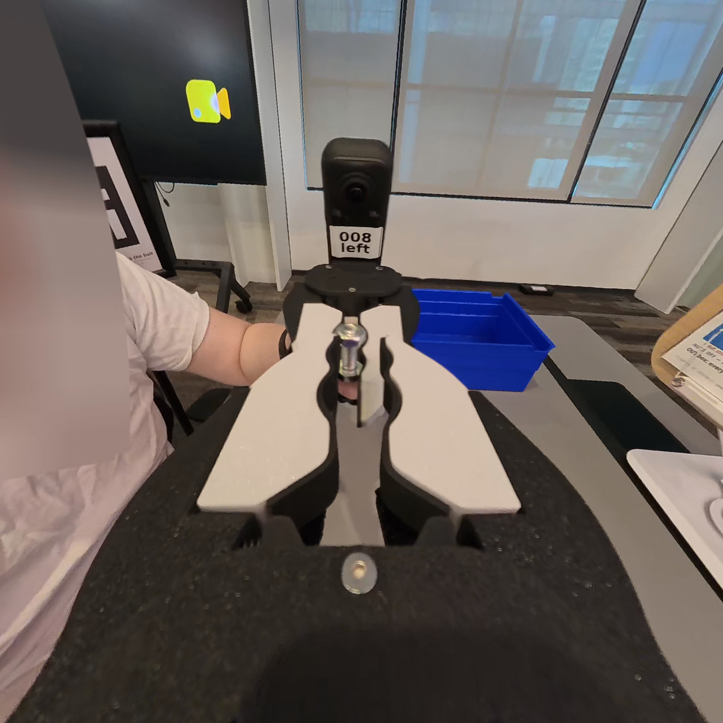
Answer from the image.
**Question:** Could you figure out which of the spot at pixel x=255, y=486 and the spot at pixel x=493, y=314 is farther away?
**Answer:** The spot at pixel x=493, y=314

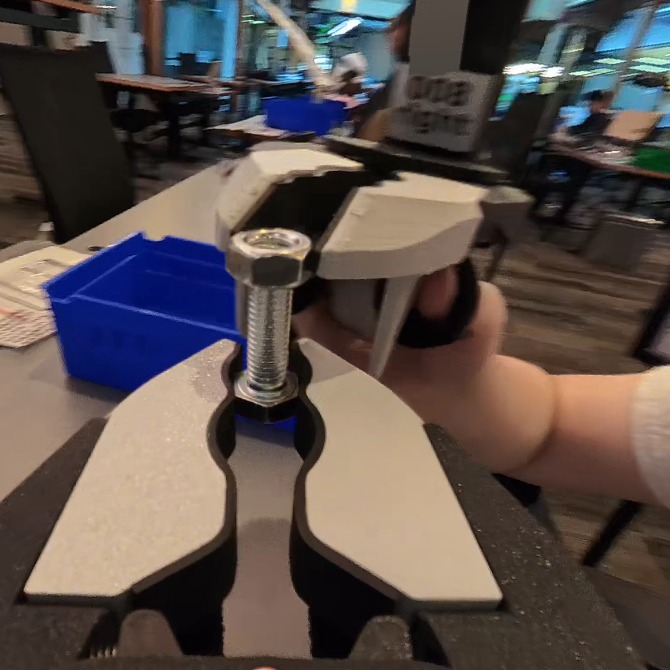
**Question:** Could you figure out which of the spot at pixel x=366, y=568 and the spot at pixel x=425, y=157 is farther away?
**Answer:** The spot at pixel x=425, y=157

